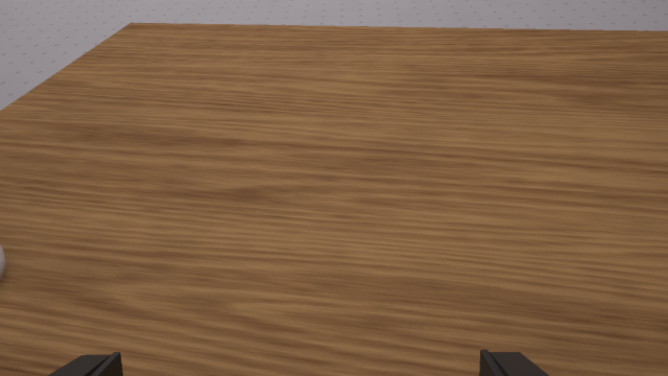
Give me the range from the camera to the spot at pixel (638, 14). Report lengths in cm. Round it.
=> approximately 30 cm
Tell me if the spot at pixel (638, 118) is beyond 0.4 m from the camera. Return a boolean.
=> false
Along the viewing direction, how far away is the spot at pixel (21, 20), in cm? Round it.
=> approximately 34 cm
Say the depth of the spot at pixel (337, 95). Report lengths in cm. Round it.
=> approximately 22 cm
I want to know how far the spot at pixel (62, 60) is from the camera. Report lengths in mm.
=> approximately 276 mm
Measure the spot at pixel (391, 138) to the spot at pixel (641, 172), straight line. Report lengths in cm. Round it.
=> approximately 10 cm
